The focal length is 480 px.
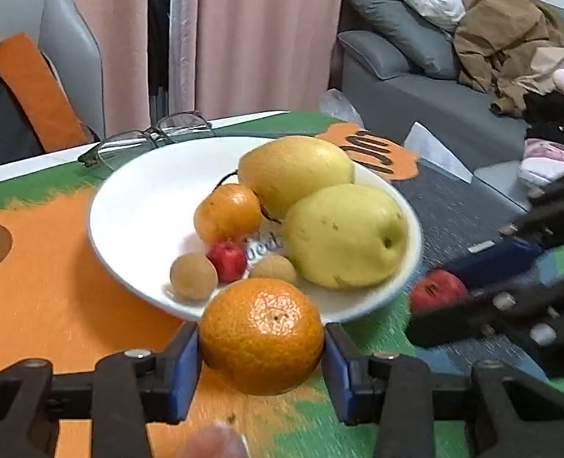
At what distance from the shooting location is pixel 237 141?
369 mm

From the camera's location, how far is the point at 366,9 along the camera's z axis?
6.288 feet

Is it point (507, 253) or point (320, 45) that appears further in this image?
point (320, 45)

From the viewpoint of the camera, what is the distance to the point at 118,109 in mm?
1510

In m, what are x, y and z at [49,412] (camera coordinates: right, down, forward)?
(-0.046, 0.037, 0.082)

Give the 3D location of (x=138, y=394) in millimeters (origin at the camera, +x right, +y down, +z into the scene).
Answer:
(-28, 32, 86)

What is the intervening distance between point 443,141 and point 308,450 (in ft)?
5.488

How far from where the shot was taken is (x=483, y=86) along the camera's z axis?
70.81 inches

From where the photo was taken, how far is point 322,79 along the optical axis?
2.064 metres

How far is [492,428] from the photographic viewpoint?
0.233 feet

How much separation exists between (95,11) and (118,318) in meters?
1.348

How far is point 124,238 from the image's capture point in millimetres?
270

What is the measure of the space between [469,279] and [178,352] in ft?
0.432

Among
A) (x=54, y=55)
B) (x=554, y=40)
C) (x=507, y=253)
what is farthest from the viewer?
(x=554, y=40)

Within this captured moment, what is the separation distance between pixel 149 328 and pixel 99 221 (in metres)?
0.068

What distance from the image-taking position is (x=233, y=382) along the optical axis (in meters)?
0.140

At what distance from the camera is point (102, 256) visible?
0.760ft

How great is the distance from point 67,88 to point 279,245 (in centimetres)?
51.2

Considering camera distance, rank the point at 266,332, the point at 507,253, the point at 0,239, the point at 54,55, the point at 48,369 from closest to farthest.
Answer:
the point at 48,369
the point at 266,332
the point at 507,253
the point at 0,239
the point at 54,55

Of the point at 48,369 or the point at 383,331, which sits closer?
the point at 48,369

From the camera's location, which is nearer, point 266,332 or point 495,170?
point 266,332

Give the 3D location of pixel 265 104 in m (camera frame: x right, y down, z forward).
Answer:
(-0.068, -0.509, 1.911)

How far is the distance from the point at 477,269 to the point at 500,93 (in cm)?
185.7
